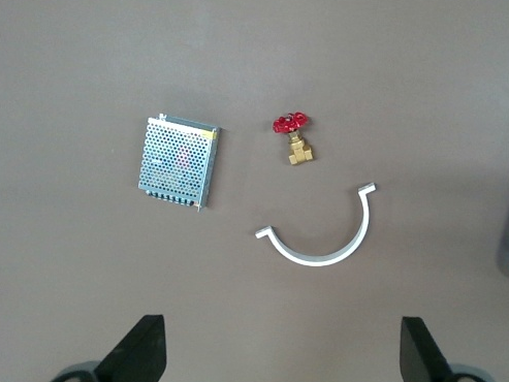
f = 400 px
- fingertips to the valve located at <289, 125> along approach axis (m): 0.420
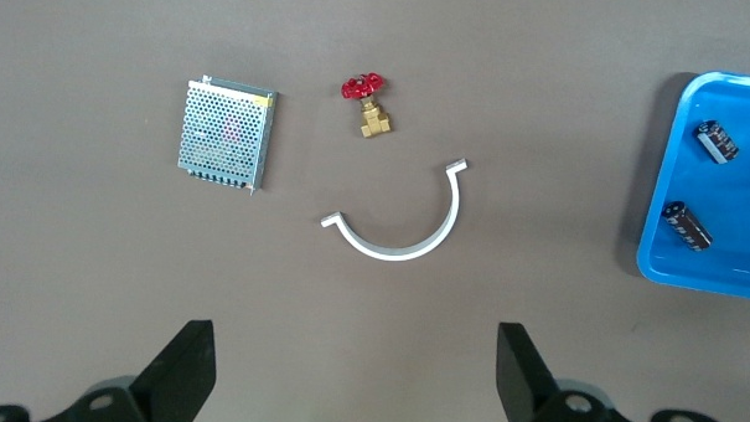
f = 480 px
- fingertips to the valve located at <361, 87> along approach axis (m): 0.409
